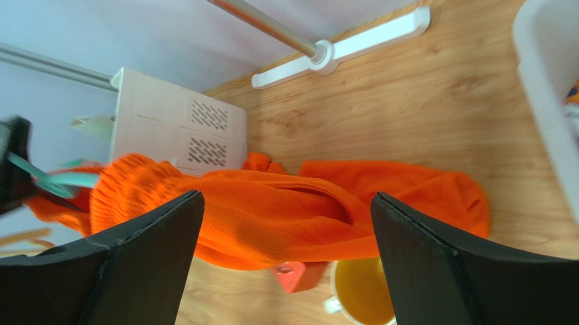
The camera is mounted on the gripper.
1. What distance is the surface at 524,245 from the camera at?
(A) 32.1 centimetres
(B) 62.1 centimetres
A
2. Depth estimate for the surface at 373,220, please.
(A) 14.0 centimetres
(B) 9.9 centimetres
A
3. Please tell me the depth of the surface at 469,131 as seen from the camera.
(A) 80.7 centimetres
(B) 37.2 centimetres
B
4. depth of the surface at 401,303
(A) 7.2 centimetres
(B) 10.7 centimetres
B
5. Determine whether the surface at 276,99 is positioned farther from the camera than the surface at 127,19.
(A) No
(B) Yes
B
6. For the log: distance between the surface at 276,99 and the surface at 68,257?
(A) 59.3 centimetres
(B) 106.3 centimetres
A
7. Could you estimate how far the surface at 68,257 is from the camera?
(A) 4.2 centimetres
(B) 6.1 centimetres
B
